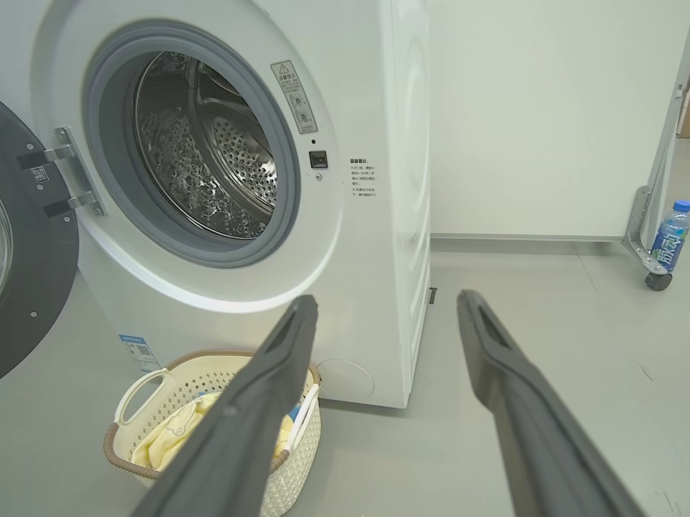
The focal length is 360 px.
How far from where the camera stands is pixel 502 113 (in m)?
0.88

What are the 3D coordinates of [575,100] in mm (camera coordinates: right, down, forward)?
(572, -395, 817)

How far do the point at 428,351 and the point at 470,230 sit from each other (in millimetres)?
455

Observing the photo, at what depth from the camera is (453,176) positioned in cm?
98.4

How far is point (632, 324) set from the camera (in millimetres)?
732

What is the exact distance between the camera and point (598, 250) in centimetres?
102.2

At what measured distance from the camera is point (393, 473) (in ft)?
1.78

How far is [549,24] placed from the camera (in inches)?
29.93

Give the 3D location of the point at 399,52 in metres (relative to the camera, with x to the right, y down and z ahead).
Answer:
(0.063, -0.236, 0.399)

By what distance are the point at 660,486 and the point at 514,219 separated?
2.333ft

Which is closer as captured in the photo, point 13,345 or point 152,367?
point 13,345

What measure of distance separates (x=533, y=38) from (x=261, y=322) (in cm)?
86.9

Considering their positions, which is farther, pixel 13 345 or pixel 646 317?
pixel 646 317

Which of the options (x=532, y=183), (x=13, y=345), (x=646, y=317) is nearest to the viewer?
(x=13, y=345)

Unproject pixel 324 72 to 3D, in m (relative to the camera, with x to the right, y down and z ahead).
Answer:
(-0.021, -0.197, 0.378)

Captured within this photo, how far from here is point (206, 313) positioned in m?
0.63

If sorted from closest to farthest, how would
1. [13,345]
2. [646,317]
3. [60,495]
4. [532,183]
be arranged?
[13,345]
[60,495]
[646,317]
[532,183]

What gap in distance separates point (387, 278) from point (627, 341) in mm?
602

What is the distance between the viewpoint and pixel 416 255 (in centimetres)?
63.8

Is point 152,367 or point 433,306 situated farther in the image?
point 433,306

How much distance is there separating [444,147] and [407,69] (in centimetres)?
54.2

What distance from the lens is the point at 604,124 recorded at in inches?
32.43

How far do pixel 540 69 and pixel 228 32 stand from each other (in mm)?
755
